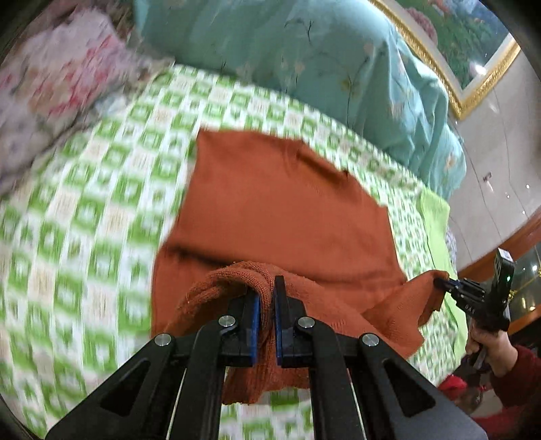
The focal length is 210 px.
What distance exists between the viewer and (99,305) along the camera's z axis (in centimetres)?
14.8

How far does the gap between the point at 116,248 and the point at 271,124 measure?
350 mm

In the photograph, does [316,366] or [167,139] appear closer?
[316,366]

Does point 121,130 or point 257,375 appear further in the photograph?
point 121,130

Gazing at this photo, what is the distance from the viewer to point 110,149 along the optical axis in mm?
223

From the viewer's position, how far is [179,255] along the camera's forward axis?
216 mm

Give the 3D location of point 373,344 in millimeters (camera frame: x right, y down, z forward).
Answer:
(40, 43, 61)

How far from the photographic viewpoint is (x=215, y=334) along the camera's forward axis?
0.069 meters

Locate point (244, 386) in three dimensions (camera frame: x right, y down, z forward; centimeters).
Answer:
(-1.3, 9.4, 9.7)

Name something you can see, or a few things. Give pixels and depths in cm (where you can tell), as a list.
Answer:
- green-and-white patterned bedsheet (78, 210)
- rust-orange knit sweater (281, 210): 31.0 cm
- teal quilt (304, 61): 33.2 cm

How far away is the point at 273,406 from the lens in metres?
0.174

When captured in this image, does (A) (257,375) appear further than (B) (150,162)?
No

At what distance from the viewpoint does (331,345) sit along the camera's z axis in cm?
6.3

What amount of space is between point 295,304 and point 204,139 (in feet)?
0.928

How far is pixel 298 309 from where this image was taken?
0.291 ft

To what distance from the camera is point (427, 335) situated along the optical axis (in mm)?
350

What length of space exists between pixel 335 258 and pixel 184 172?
264mm

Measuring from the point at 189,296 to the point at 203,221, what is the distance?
0.138 meters
